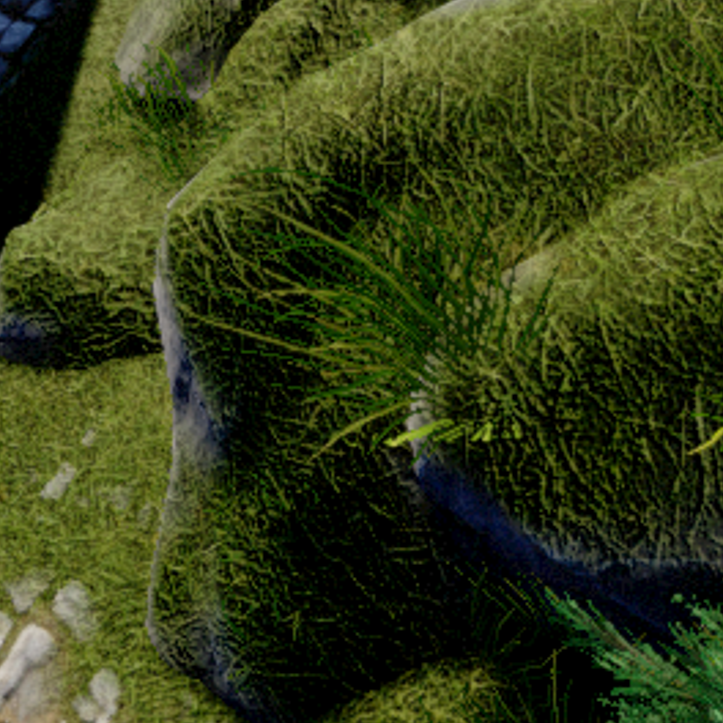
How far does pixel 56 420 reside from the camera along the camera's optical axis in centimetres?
442

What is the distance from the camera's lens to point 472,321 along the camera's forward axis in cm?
267

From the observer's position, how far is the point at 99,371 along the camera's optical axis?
4.49 metres

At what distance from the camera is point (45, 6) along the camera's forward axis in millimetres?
6450

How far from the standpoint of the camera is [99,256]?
4.64m

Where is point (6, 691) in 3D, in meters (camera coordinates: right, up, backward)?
(-1.46, -1.39, -3.69)

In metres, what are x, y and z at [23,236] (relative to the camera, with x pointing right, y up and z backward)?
(-1.72, 0.62, -4.79)

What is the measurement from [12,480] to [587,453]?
294cm

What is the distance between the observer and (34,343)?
470 centimetres

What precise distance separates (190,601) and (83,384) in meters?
1.58

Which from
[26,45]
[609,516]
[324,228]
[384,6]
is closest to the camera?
[609,516]

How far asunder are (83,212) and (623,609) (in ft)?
11.9

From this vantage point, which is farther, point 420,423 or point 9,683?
point 9,683

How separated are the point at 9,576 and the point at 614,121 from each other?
3.19 meters

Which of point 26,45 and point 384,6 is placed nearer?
point 384,6

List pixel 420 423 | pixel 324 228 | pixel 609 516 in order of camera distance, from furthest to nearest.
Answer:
pixel 324 228 > pixel 420 423 > pixel 609 516

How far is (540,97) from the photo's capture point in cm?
313

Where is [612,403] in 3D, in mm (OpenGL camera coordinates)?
(761, -135, -2573)

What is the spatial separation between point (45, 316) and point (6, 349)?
376 millimetres

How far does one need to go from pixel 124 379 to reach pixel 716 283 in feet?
9.42

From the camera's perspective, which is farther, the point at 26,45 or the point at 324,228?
the point at 26,45

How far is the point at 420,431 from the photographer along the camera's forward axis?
2544 millimetres

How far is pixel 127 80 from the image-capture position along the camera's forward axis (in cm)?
562
